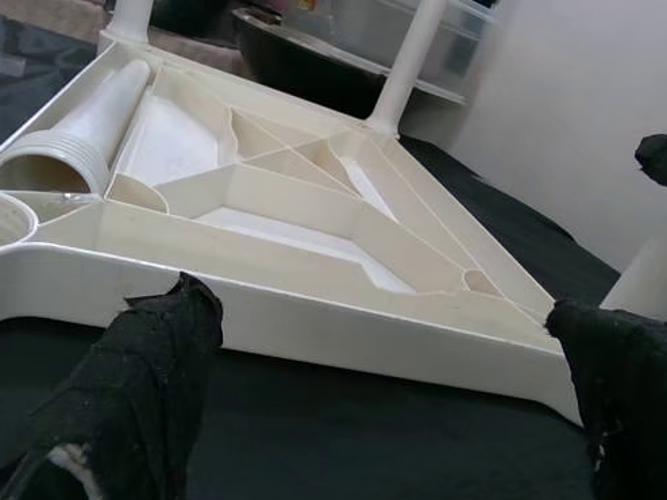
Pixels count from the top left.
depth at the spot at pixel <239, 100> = 19.7 inches
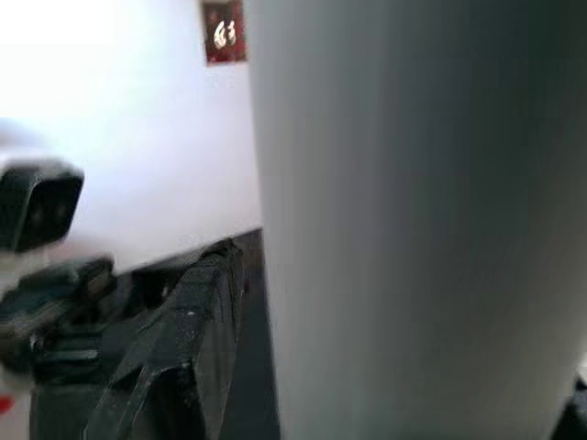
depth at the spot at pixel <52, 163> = 6.5 inches
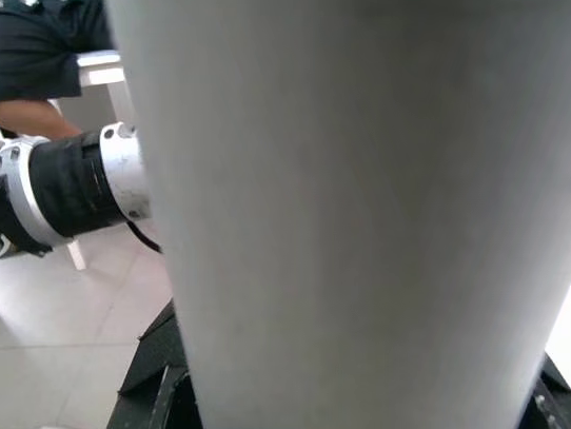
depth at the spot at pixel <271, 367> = 2.3 inches
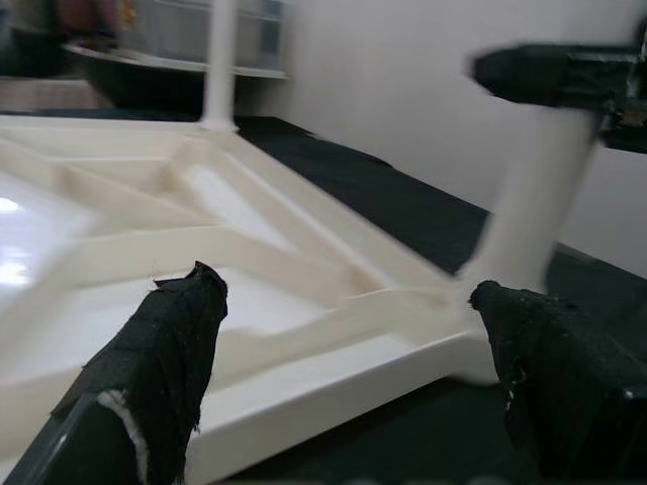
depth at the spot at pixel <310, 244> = 11.5 inches
